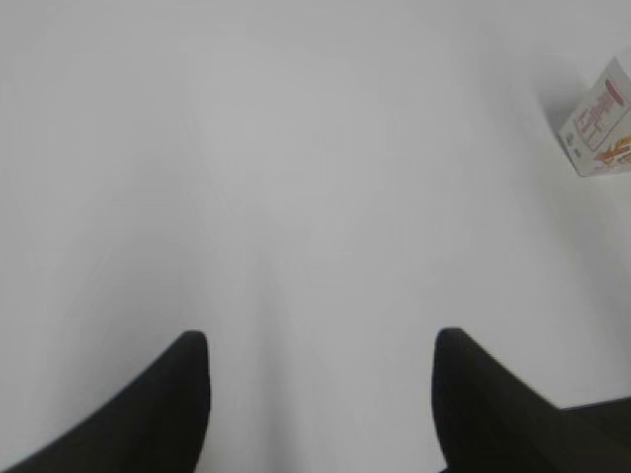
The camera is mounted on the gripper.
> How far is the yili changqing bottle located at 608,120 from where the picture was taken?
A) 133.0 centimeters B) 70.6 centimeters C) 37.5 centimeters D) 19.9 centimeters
C
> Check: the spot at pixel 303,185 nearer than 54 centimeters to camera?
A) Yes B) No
A
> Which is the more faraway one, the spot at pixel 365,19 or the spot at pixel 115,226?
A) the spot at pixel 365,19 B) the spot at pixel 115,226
A
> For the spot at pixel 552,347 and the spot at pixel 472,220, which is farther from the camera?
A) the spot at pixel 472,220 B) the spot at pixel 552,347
A
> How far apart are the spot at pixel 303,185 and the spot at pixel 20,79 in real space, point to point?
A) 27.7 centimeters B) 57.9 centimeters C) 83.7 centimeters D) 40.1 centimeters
A
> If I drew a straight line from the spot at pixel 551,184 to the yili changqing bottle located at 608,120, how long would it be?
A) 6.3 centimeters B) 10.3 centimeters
A
